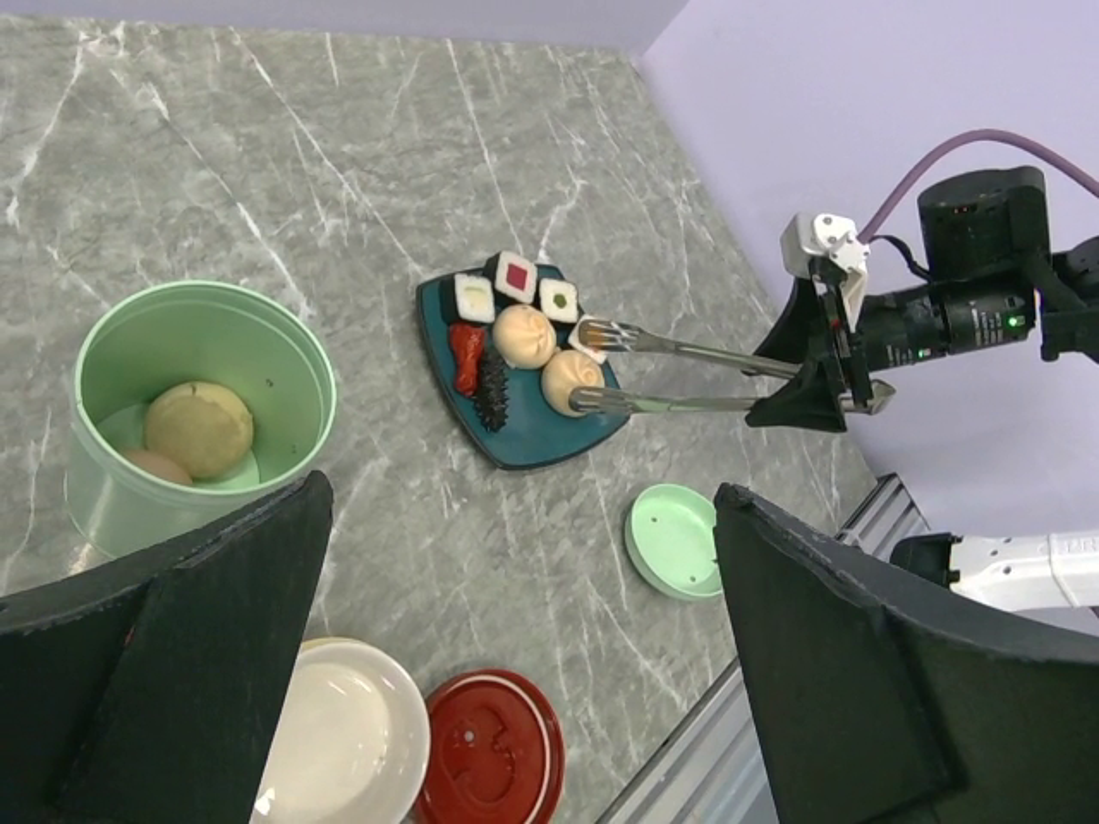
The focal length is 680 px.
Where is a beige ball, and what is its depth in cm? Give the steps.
Pixel: (196, 424)
Endpoints: (158, 398), (242, 454)
Size in pixels = sqrt((242 - 158)^2 + (454 - 398)^2) = 101 px
Physical size ≈ 5.5 cm
Distance from the camera = focal length * physical size / size in pixels = 680 * 5.5 / 101 = 37.0 cm
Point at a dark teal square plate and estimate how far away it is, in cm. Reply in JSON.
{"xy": [536, 438], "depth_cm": 57.0}
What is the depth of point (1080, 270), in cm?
43.1
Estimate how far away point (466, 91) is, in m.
0.713
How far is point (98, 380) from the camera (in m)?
0.328
